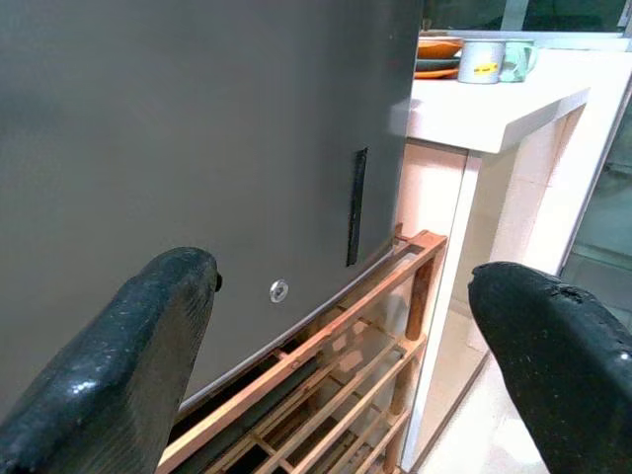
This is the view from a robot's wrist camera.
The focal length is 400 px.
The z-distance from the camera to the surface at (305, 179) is 12.2 inches.
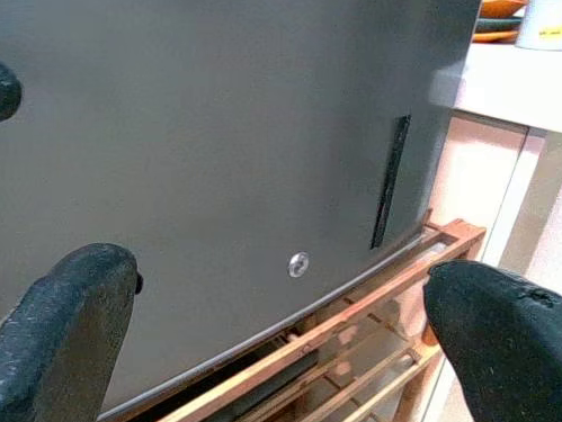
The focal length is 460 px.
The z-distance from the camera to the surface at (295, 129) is 11.1 inches.
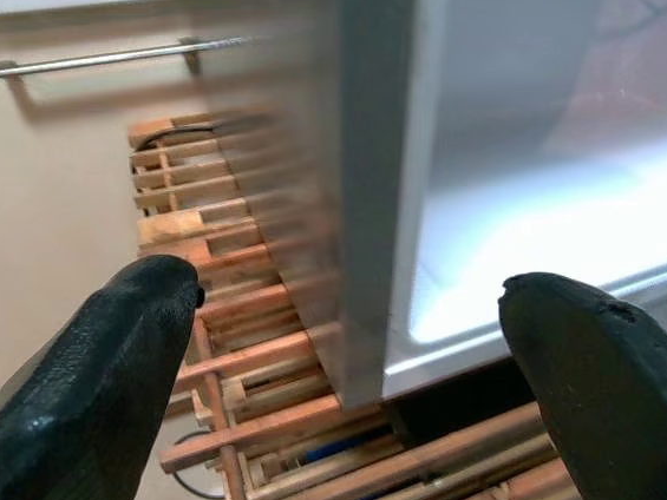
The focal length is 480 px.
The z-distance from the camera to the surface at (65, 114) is 19.9 inches.
